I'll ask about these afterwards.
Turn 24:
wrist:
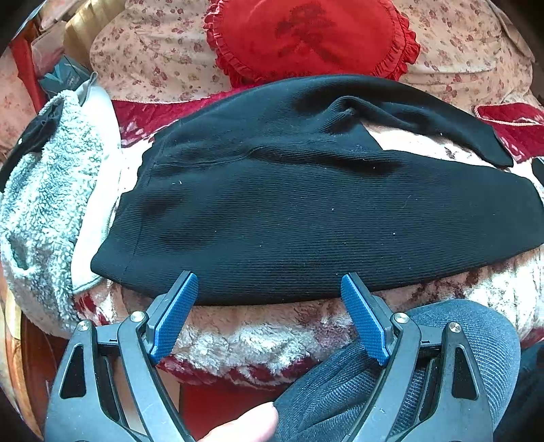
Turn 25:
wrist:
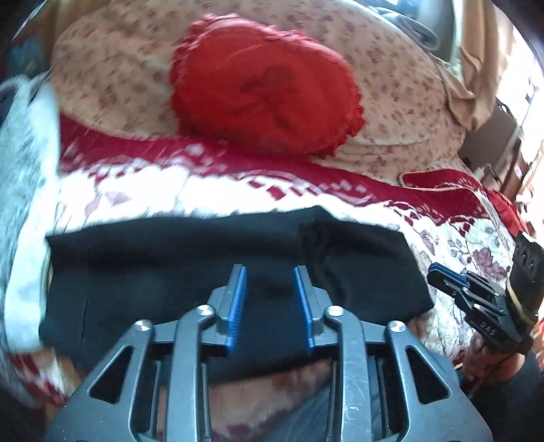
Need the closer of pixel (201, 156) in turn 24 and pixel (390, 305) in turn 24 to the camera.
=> pixel (390, 305) in turn 24
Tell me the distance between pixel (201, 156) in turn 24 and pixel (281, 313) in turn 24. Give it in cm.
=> 15.9
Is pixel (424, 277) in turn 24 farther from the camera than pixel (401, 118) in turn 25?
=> nope
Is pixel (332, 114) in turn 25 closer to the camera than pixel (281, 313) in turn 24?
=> nope
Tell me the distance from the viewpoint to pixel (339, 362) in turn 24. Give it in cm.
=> 11.3
